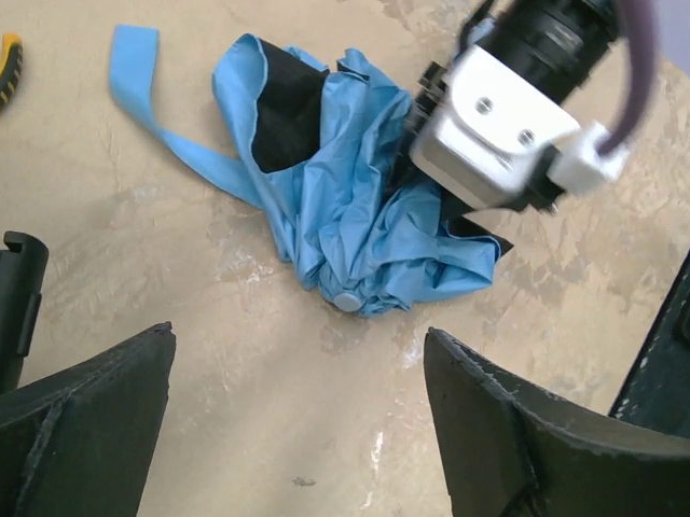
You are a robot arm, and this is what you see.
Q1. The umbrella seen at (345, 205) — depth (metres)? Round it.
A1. ~0.29m

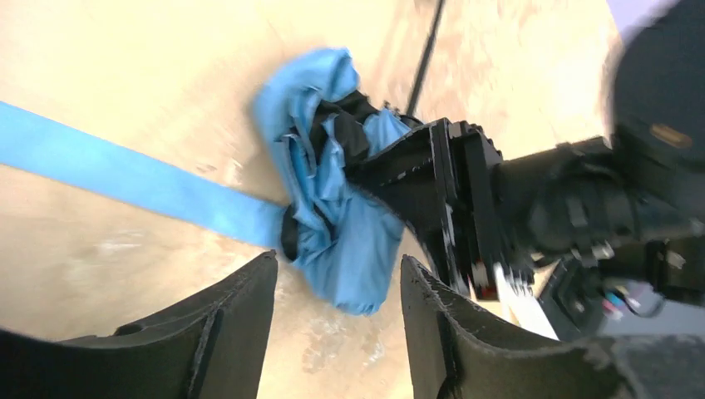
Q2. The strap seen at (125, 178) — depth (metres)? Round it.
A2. ~0.22m

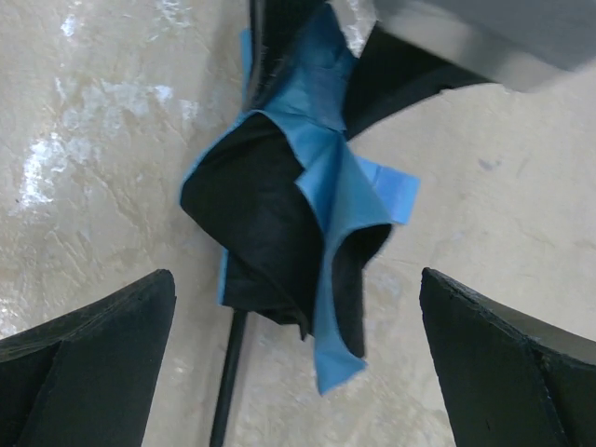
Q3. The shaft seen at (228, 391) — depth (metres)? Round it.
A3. ~0.23m

